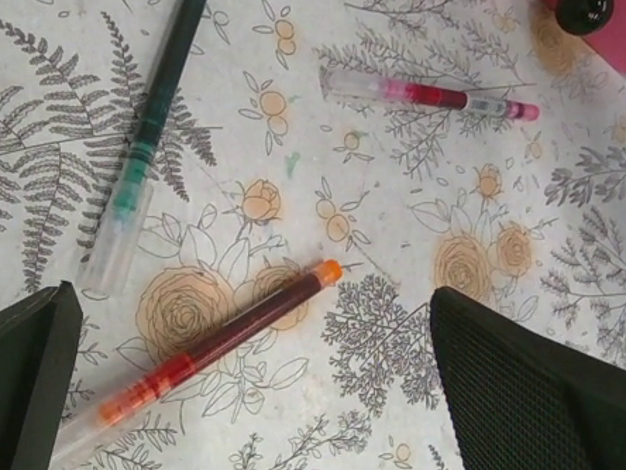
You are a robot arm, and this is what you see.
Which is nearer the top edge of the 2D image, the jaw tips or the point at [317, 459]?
The jaw tips.

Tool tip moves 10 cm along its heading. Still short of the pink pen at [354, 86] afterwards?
Yep.

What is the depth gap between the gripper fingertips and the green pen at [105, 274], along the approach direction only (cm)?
3.6 cm.

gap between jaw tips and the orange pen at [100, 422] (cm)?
9.1 cm.

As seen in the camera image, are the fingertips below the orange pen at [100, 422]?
Nope.

